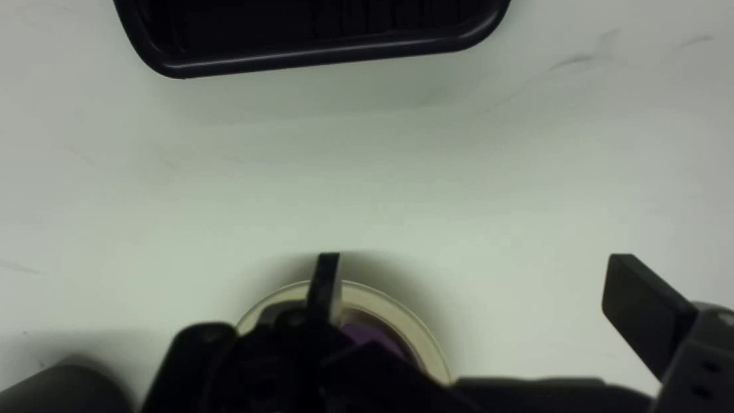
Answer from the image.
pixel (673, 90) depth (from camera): 29 cm
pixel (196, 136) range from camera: 35 cm
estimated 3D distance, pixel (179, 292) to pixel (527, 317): 25 cm
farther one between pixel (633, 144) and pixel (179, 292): pixel (179, 292)
